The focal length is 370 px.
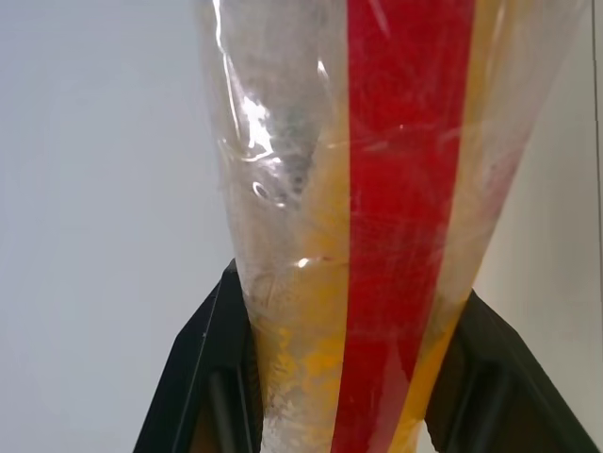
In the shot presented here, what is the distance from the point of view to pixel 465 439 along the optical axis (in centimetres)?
6.4

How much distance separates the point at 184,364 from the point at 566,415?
63mm

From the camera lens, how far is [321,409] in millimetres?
68

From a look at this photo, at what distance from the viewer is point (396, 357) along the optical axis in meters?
0.063

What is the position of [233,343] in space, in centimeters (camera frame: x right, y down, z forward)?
(-1.1, 1.9, 6.1)

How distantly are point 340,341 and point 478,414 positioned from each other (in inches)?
1.07

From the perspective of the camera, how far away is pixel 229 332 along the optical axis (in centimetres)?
6.3

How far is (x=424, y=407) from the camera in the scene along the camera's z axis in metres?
0.070

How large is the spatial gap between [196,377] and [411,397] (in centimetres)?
3.9

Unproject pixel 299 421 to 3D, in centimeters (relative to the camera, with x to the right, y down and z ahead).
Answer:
(0.0, 3.7, 7.0)

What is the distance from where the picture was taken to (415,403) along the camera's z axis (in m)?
0.069

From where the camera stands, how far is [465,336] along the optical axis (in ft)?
0.206

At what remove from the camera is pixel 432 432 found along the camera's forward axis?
0.069m

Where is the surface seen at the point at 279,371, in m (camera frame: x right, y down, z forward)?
(-0.004, 0.026, 0.067)

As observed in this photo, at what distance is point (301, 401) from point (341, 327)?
0.018 m

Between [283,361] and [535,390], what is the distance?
1.68 inches

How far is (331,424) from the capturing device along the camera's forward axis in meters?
0.069
